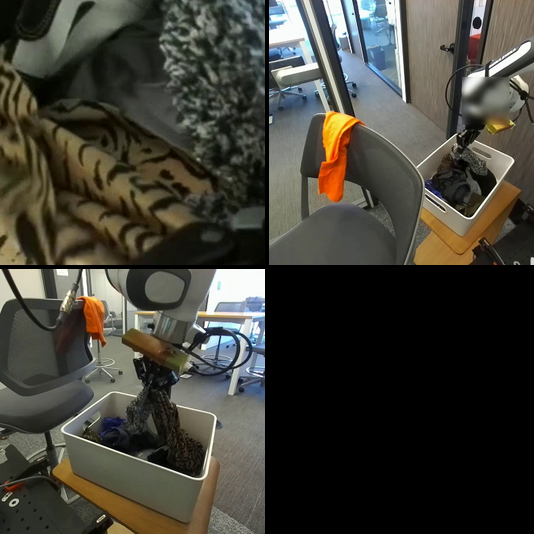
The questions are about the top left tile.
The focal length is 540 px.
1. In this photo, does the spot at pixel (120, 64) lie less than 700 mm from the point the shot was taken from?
Yep.
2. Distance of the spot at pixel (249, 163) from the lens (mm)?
Looking through the camera, the spot at pixel (249, 163) is about 155 mm away.
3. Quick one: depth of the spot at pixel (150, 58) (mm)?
The depth of the spot at pixel (150, 58) is 277 mm.
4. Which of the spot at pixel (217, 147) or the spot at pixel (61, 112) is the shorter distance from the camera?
Between the spot at pixel (217, 147) and the spot at pixel (61, 112), the one more in the foreground is the spot at pixel (217, 147).
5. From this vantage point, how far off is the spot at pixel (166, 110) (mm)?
The camera's distance to the spot at pixel (166, 110) comes out to 279 mm.
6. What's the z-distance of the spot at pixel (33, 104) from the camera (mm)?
Relative to the camera, the spot at pixel (33, 104) sits at a depth of 284 mm.
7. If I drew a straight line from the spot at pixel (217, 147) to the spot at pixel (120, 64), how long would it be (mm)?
As the crow flies, the spot at pixel (217, 147) to the spot at pixel (120, 64) is 134 mm.
